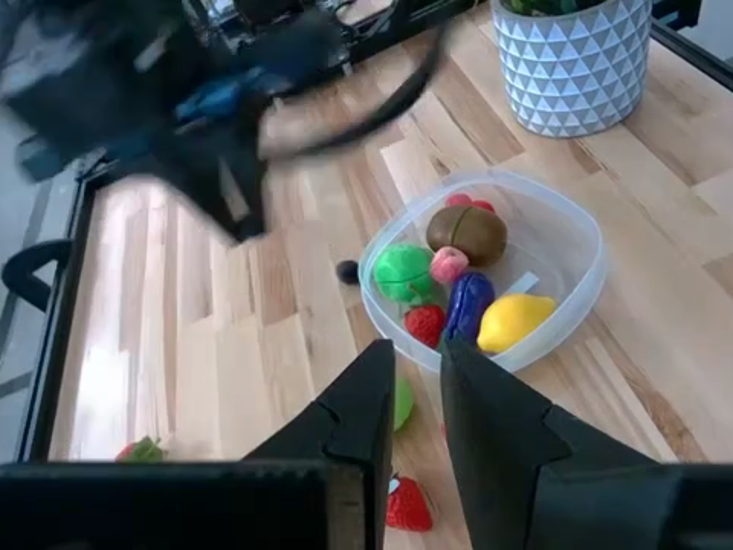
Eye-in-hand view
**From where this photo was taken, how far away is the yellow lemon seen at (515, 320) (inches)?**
12.8 in

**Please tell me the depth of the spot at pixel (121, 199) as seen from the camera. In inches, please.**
27.5 in

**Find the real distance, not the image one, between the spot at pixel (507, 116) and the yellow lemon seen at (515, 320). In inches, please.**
11.3 in

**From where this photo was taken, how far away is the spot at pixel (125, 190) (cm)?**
70.8 cm

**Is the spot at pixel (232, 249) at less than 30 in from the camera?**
yes

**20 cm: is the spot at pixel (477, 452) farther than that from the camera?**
no

